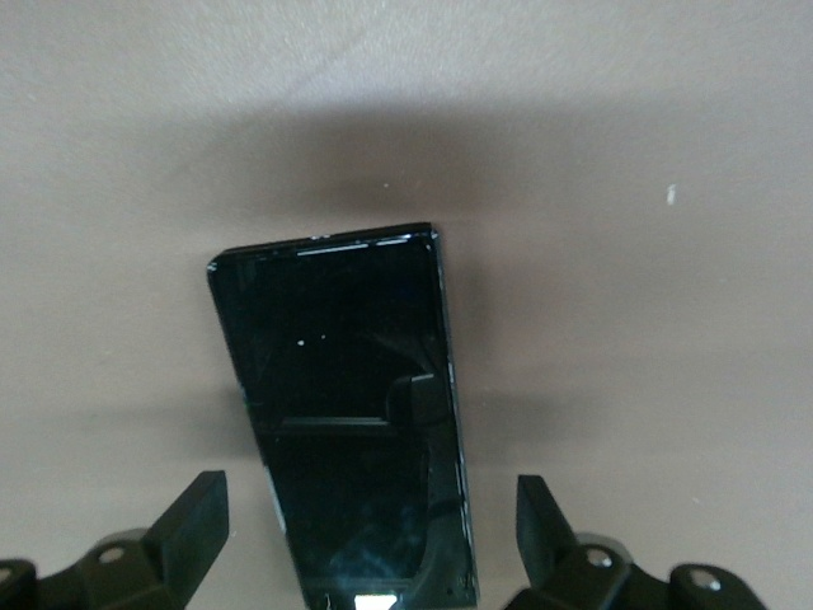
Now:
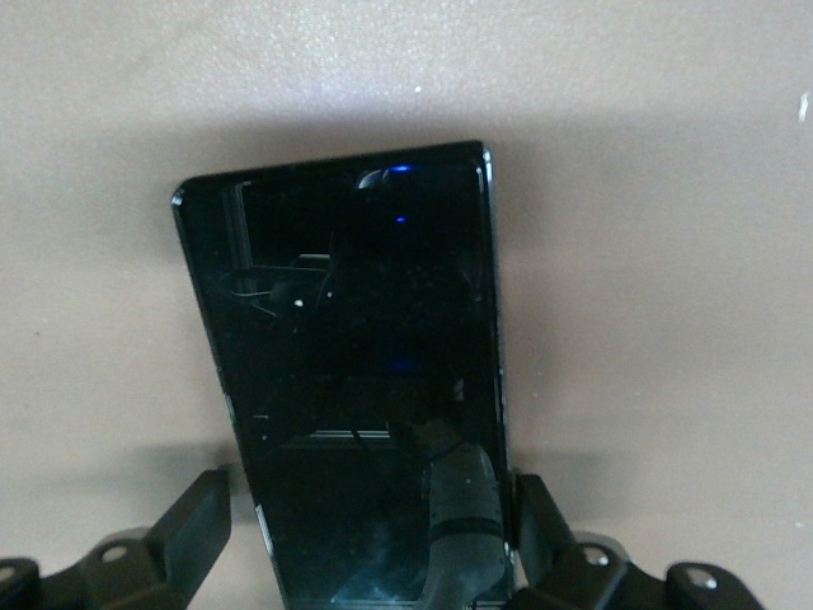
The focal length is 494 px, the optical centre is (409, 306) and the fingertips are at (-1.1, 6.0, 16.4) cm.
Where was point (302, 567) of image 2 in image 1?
[309, 540]
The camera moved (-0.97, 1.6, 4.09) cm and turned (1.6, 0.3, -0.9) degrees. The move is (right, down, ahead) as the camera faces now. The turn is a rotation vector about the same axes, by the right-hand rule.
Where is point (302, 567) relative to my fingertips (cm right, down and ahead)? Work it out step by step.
In image 1: (309, 540)
Lens distortion: small, but the shift is too small to rely on once the turn is undone
Depth by eye ≈ 14.5 cm
Right of the camera = (x − centre x) × depth ÷ focal length = (302 − 409) × 14.5 ÷ 494 = -3.1 cm
Down from the camera = (y − centre y) × depth ÷ focal length = (567 − 306) × 14.5 ÷ 494 = 7.7 cm
From the fingertips = (right, down, depth) − fingertips = (-3.1, 7.7, 14.5) − (-1.1, 6.0, 16.4) = (-2.0, 1.7, -1.9) cm
Between the fingers? maybe
